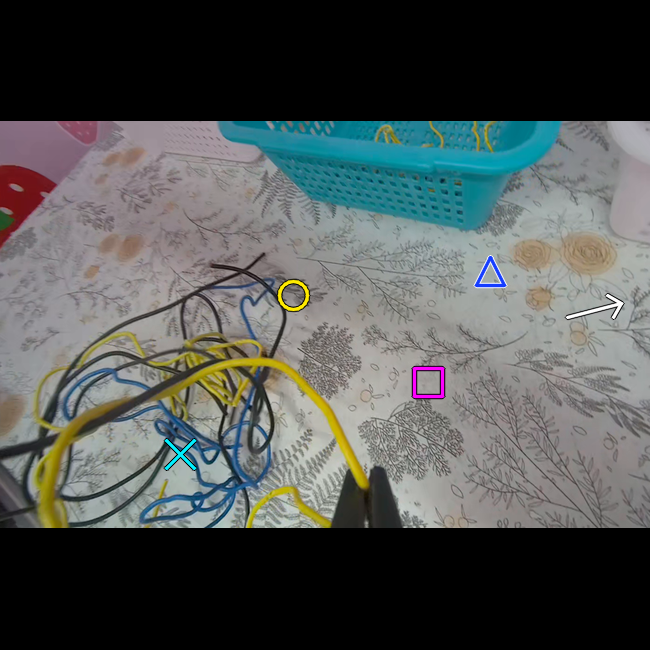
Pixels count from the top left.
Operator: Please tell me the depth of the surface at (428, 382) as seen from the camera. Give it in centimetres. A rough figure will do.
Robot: I'd say 24 cm.
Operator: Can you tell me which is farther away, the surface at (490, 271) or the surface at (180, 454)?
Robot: That's the surface at (180, 454).
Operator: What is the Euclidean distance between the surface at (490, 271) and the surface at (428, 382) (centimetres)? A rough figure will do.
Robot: That's roughly 10 cm.
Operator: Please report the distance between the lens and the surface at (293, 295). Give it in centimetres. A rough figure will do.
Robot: The depth is 31 cm.
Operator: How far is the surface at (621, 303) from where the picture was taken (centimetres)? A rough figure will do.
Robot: I'd say 20 cm.
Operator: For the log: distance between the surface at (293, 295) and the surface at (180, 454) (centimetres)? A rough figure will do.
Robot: Close to 16 cm.
